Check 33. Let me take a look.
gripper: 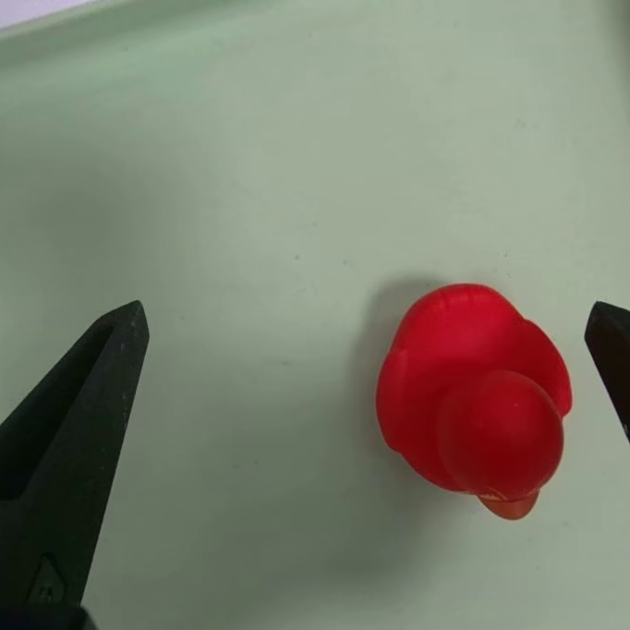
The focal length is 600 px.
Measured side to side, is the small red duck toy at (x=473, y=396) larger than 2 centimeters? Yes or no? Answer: yes
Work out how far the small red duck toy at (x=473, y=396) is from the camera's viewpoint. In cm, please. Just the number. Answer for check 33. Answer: 12.5
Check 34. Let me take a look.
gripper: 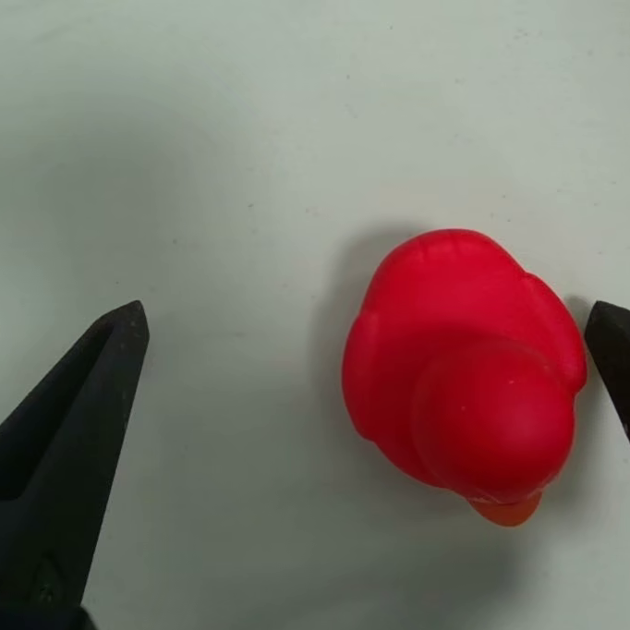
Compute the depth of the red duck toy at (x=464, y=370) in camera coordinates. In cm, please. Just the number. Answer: 9.6
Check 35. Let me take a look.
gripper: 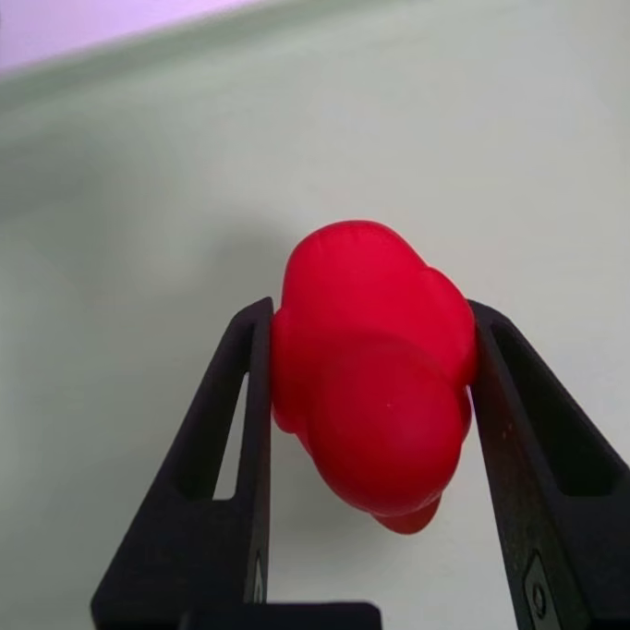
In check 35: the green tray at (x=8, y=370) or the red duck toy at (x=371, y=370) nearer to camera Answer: red duck toy
